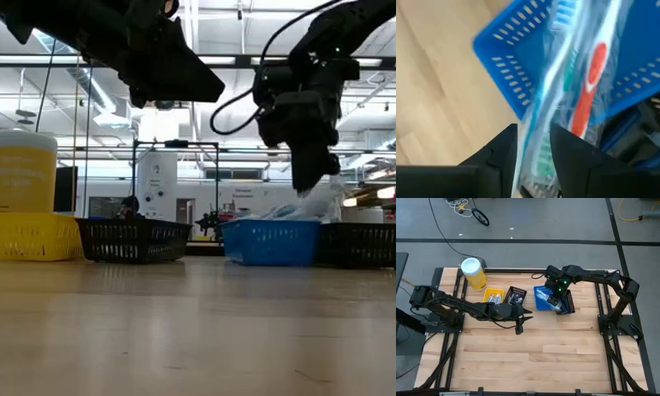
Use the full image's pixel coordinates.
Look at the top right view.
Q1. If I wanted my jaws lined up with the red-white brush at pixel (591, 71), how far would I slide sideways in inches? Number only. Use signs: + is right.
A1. +1.6

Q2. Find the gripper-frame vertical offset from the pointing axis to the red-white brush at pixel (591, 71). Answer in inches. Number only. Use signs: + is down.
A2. -1.2

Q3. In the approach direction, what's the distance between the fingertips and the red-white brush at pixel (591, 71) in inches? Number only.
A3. 1.1

